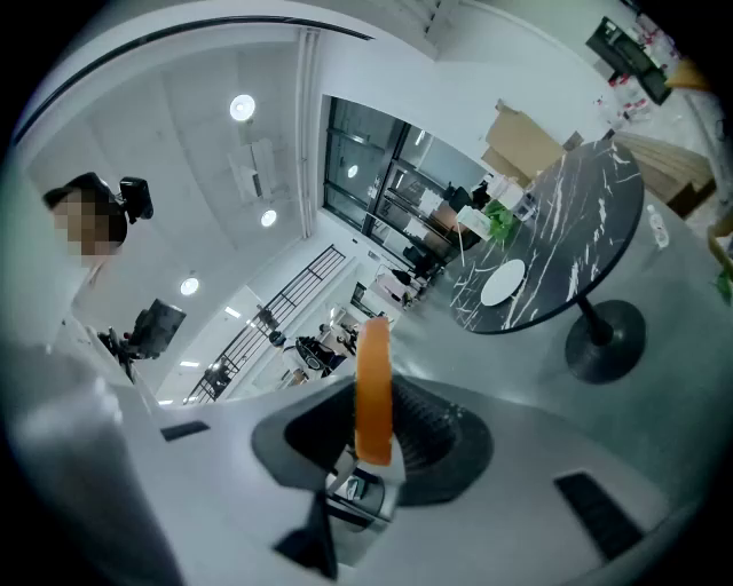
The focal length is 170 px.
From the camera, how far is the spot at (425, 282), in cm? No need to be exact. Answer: 476 cm
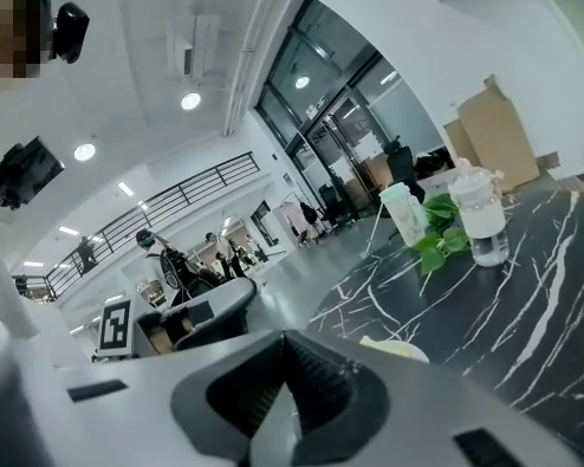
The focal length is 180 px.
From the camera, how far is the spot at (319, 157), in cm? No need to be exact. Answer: 422 cm
